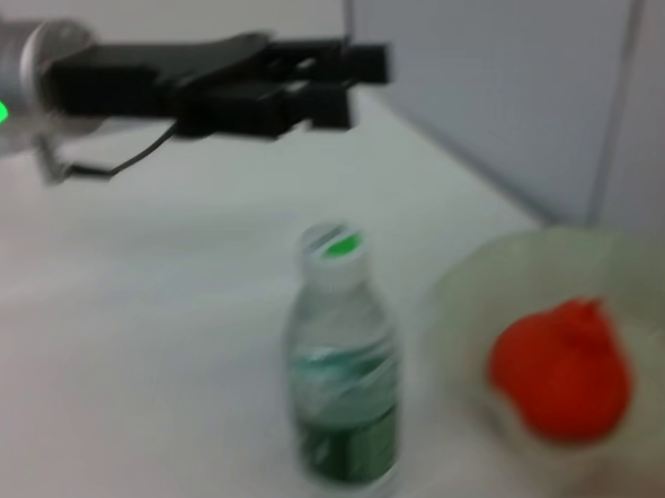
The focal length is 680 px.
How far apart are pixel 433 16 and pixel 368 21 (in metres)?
0.14

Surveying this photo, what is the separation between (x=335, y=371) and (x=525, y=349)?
0.485 feet

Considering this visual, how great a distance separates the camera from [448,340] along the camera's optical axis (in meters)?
0.47

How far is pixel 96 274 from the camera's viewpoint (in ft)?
1.78

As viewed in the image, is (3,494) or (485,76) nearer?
(3,494)

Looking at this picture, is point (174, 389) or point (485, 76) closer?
point (174, 389)

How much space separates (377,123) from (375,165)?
8.6cm

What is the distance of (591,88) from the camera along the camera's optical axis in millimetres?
538

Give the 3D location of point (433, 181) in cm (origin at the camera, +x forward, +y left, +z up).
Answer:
(64.2, -9.5, 6.3)

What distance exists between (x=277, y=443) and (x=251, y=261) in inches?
6.97

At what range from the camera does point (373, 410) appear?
33.3cm

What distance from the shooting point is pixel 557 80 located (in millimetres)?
569

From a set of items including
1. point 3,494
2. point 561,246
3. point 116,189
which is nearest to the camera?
point 3,494

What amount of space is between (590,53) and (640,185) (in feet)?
0.36

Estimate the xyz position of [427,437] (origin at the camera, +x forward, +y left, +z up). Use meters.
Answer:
(0.407, -0.057, -0.113)

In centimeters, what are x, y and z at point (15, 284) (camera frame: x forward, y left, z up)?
(53.8, 24.5, -2.7)

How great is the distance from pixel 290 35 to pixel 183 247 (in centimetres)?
36.3

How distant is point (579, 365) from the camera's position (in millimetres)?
391

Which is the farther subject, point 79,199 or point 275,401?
point 79,199

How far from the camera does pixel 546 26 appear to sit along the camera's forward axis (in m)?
0.56

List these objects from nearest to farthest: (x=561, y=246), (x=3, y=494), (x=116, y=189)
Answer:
(x=3, y=494) < (x=561, y=246) < (x=116, y=189)

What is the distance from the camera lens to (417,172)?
65.5 cm

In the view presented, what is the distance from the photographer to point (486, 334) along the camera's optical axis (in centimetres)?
46.7
